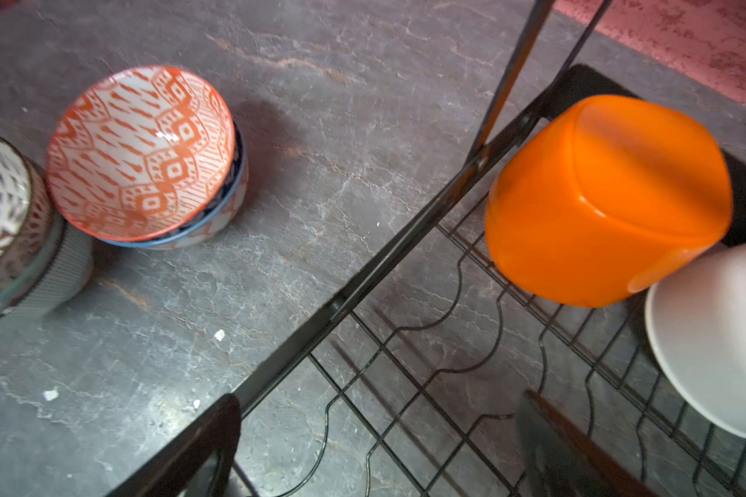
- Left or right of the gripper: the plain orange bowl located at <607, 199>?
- right
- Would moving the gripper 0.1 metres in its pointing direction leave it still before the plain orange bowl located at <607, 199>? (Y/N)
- N
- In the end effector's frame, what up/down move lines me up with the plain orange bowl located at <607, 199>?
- 0.045 metres up
